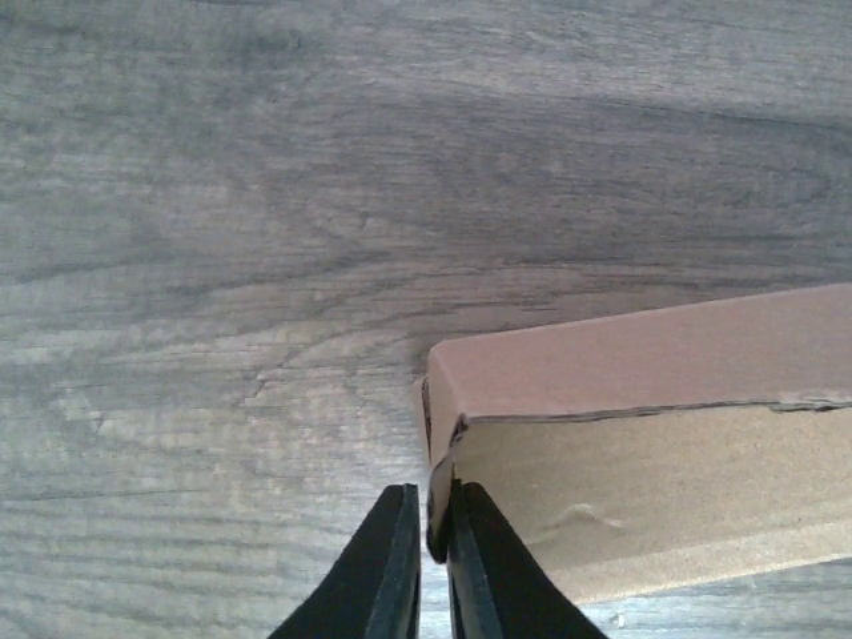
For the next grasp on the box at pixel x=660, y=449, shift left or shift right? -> Right, judging by the image.
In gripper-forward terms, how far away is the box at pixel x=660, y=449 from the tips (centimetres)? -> About 1.8 centimetres along the axis.
